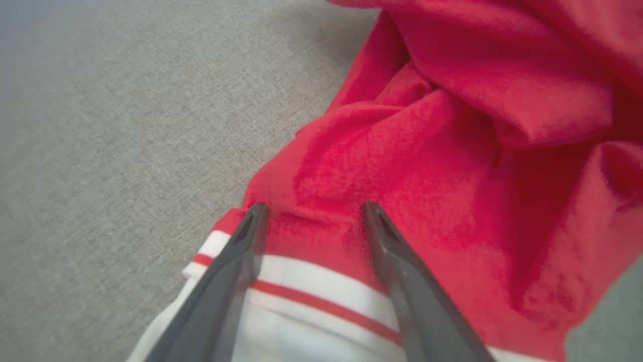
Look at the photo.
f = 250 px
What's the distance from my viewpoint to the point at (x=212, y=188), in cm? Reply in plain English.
The distance between the lens and the point at (x=212, y=188) is 10.8 centimeters.
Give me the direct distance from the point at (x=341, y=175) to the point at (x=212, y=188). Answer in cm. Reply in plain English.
The estimated distance from the point at (x=212, y=188) to the point at (x=341, y=175) is 5.7 centimeters.
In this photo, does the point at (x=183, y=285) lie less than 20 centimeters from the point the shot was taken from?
Yes.
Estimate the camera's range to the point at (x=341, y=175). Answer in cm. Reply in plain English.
In this image, the depth of the point at (x=341, y=175) is roughly 10.2 centimeters.
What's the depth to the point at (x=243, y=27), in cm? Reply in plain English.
The point at (x=243, y=27) is at a depth of 15.8 centimeters.
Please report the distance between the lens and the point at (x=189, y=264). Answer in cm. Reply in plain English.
The point at (x=189, y=264) is at a depth of 9.5 centimeters.
